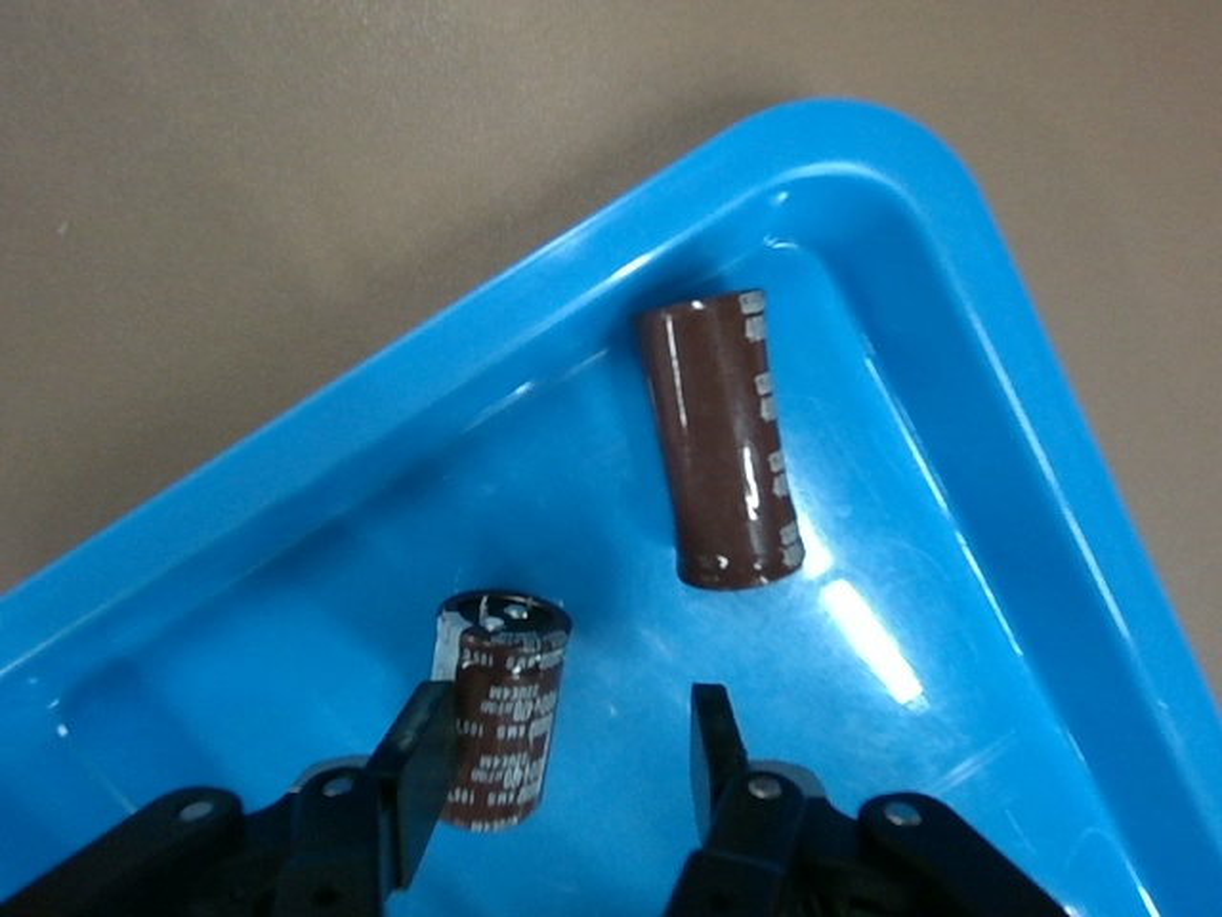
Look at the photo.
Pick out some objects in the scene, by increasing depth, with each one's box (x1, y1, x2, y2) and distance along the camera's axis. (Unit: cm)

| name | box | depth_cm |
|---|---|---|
| brown cylindrical capacitor | [636, 290, 804, 590] | 14.8 |
| brown cylindrical capacitor | [433, 590, 571, 831] | 15.1 |
| blue plastic tray | [0, 103, 1222, 917] | 19.3 |

